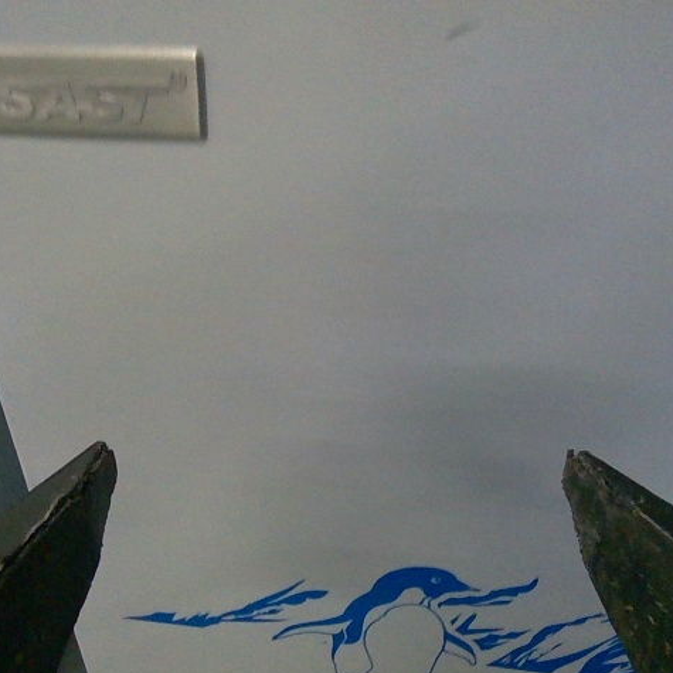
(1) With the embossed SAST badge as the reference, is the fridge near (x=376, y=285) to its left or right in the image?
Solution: right
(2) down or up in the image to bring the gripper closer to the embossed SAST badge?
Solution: up
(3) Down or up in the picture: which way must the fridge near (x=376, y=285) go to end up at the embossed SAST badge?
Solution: up
